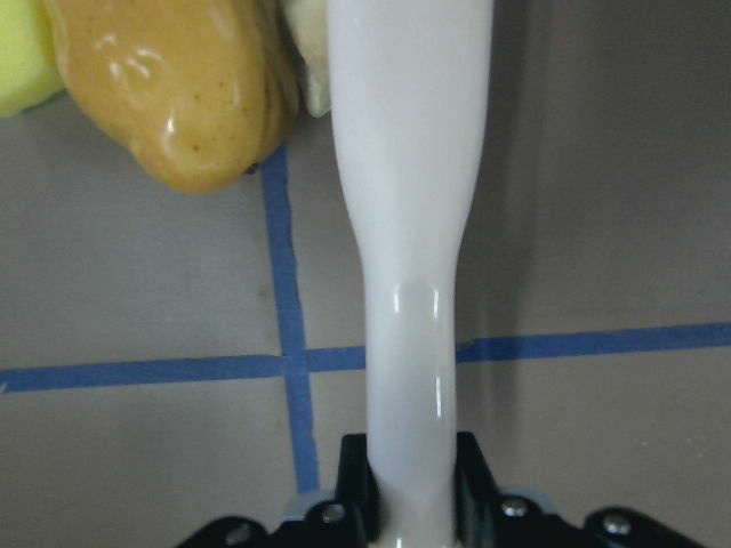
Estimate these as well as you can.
The distance from the camera to the spot at <544, 142> is 19 cm.
The image puts the spot at <282, 193> at a depth of 19 cm.
Relative to the camera, the spot at <465, 369> sits at a depth of 21 cm.
